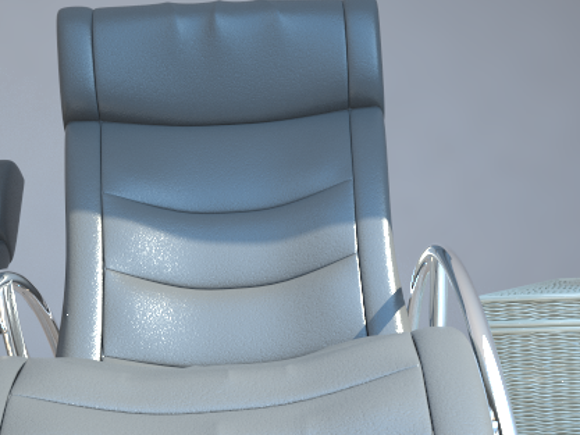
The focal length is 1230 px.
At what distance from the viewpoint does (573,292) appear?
123 inches

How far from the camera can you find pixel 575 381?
3.03 metres

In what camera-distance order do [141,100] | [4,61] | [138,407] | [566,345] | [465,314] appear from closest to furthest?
[138,407] → [465,314] → [141,100] → [566,345] → [4,61]

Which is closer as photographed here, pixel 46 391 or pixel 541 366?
pixel 46 391

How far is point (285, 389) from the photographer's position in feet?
5.40

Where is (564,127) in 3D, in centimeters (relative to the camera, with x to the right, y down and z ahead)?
(118, -39, 528)

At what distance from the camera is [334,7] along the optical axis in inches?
114

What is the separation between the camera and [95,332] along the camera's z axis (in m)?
2.45

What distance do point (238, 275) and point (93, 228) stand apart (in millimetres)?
312

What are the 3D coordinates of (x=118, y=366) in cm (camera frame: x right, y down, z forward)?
(-25, 22, 181)

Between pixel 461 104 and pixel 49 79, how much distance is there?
1.71 m

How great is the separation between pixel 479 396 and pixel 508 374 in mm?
1631

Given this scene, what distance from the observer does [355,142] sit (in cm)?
276

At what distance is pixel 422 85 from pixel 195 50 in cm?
254

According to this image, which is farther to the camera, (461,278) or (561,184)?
(561,184)

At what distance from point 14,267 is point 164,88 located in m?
2.58

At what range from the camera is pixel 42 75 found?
5245 millimetres

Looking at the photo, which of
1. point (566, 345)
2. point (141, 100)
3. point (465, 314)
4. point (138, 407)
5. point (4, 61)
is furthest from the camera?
point (4, 61)

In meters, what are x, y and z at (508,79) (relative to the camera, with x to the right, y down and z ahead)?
(0.93, -0.59, 5.28)

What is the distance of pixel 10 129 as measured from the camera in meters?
5.24

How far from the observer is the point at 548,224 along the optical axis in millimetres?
5270

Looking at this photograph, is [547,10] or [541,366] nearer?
[541,366]

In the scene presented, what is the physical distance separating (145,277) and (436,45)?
2.99 metres
